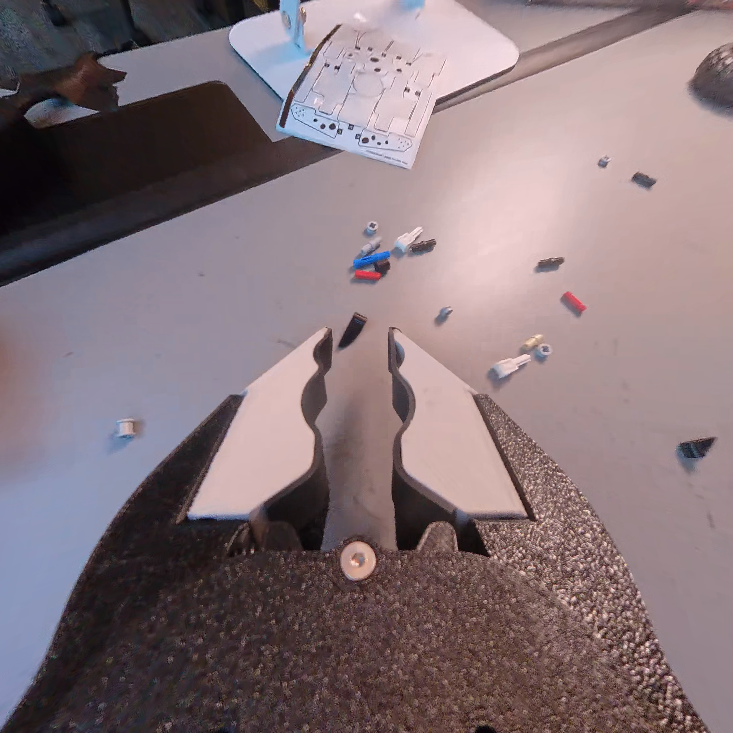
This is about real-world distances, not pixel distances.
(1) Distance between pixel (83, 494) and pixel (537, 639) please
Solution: 18.3 centimeters
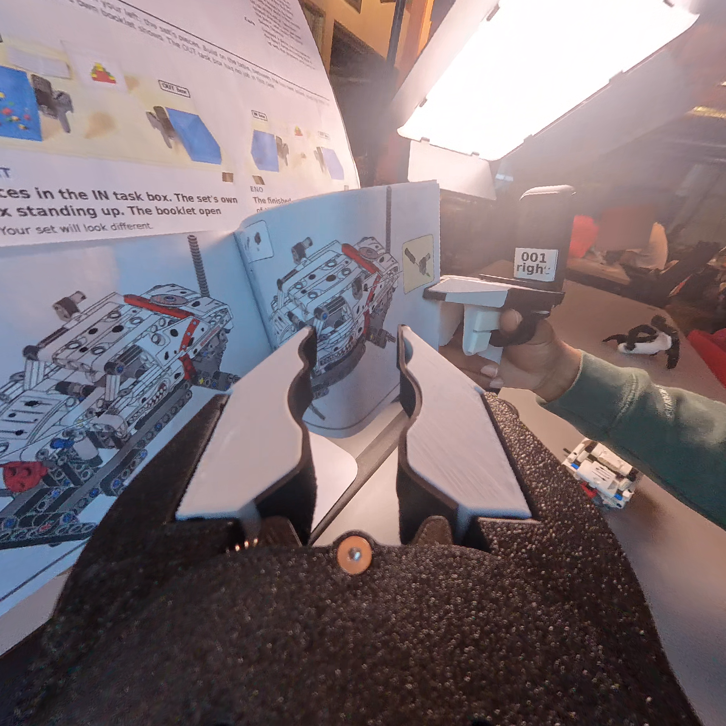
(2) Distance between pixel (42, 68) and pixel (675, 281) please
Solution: 387.0 centimeters
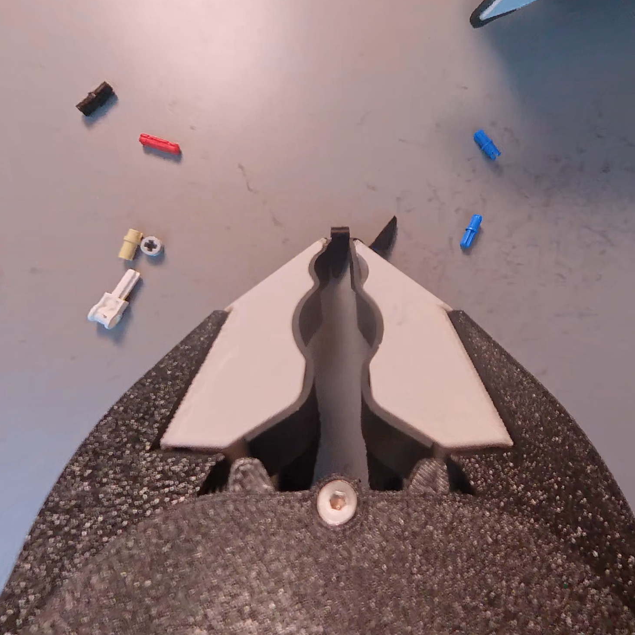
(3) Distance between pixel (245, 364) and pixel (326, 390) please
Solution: 7.4 centimeters
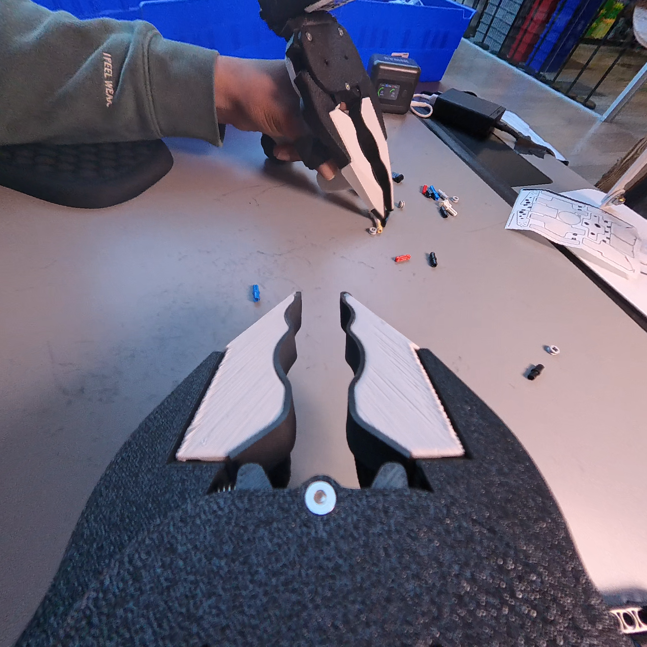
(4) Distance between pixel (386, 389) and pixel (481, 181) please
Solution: 39.8 centimeters
